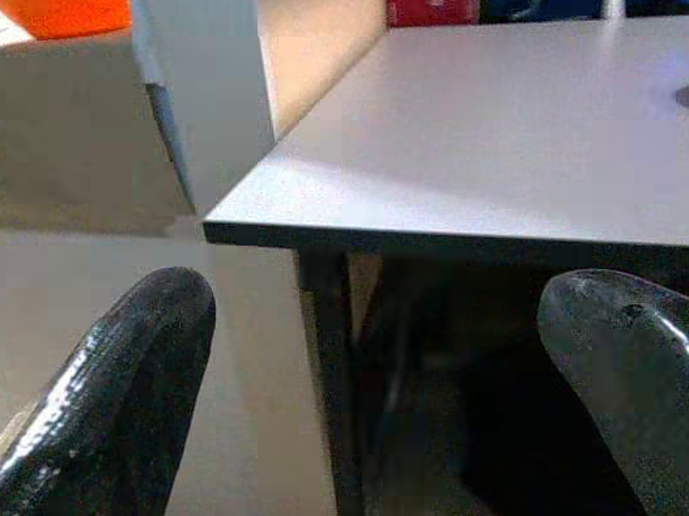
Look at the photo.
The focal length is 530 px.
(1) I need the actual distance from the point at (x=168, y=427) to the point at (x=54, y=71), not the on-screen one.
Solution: approx. 50.2 cm
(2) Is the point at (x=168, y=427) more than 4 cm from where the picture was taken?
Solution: yes
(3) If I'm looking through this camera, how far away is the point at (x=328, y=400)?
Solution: approx. 47.9 cm
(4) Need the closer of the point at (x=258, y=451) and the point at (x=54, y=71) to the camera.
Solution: the point at (x=54, y=71)
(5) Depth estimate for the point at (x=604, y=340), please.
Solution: approx. 8.3 cm
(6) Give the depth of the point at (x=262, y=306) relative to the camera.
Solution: approx. 56.5 cm
